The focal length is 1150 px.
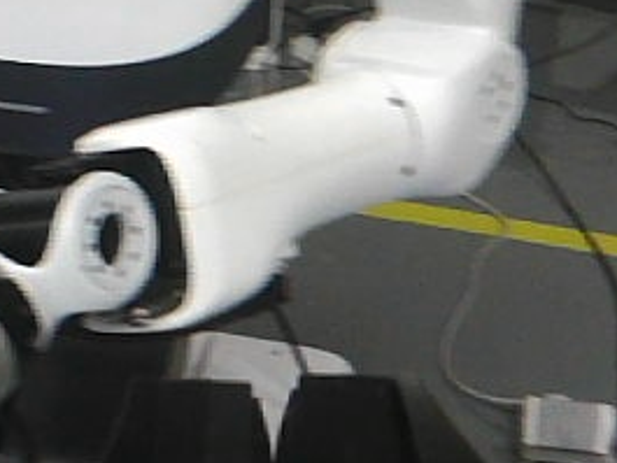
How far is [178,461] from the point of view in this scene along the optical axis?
4.25 inches

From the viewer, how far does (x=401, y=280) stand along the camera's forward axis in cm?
181.9

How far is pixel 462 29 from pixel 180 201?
0.212 meters

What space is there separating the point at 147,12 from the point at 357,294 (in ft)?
4.056

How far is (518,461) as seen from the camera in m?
1.541

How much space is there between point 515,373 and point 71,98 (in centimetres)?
118.1

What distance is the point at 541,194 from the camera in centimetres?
202.5

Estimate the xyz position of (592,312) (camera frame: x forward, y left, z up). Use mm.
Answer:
(1787, -430, -123)

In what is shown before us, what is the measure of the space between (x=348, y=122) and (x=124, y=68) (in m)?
0.124

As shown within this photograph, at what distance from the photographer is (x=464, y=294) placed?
1802 mm

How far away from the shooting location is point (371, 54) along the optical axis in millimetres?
613

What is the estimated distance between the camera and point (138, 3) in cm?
57.7

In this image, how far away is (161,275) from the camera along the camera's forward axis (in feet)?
1.567

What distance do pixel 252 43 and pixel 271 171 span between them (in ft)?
0.560

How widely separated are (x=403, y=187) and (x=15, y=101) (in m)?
0.210

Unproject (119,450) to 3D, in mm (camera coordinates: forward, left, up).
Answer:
(111, 18, -21)

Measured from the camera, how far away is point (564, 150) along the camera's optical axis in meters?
2.153

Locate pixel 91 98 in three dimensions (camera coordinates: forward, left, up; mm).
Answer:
(601, 115, 70)
